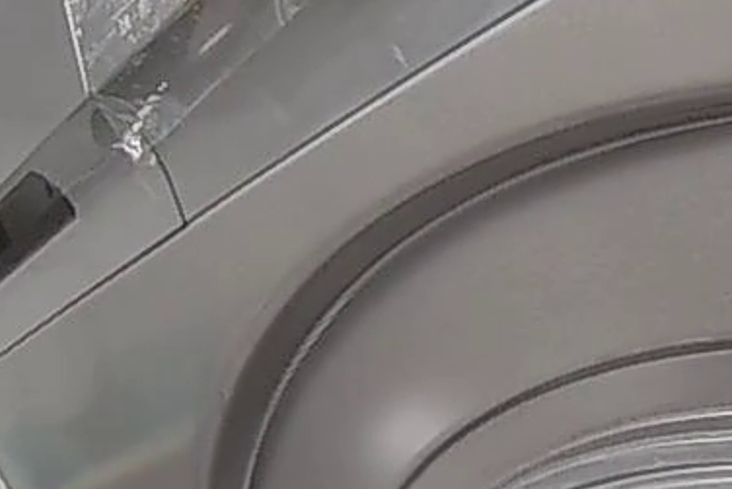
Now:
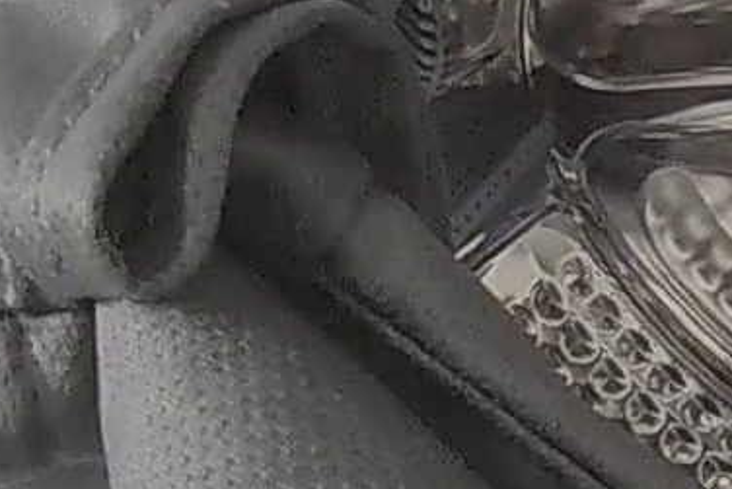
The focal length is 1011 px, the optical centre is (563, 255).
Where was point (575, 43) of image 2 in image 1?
hidden
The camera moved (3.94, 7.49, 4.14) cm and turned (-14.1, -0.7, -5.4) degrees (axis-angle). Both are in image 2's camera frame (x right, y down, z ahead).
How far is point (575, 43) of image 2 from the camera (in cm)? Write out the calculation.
Same point in image 1: hidden, so can't triangulate
Depth by eye: about 56.6 cm
